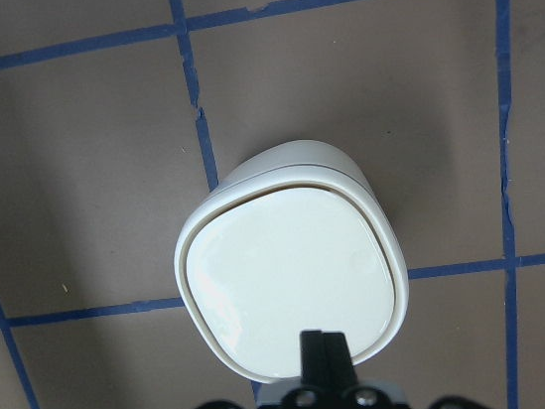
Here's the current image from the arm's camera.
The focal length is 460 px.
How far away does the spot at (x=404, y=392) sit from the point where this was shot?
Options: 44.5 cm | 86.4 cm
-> 44.5 cm
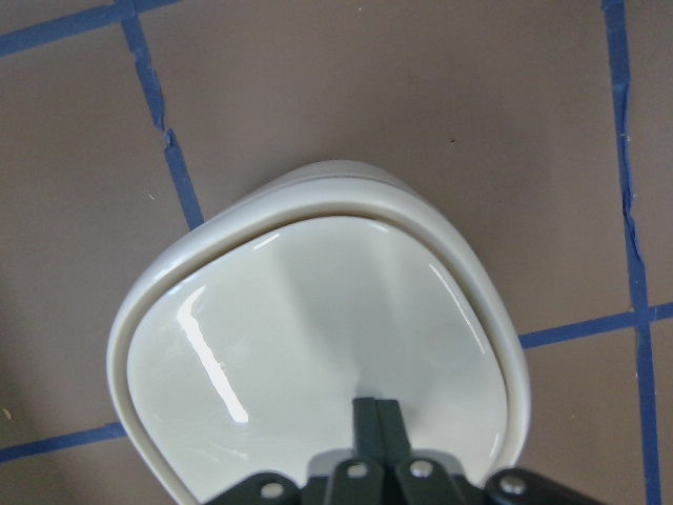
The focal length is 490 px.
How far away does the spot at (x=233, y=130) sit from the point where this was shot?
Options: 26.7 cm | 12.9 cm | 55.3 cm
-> 26.7 cm
